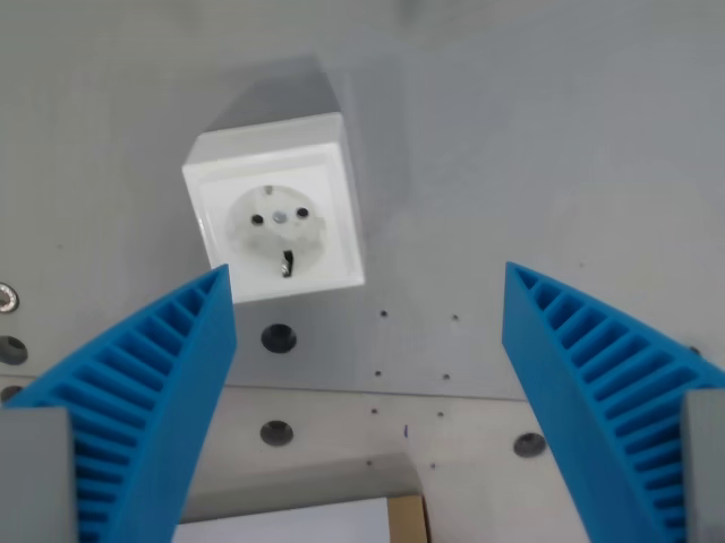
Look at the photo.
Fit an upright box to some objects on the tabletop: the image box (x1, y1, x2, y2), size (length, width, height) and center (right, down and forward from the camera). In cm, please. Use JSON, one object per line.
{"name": "white power socket", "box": [184, 113, 365, 303], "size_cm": [6.1, 6.1, 5.0], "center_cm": [-3.3, -2.9, 29.0]}

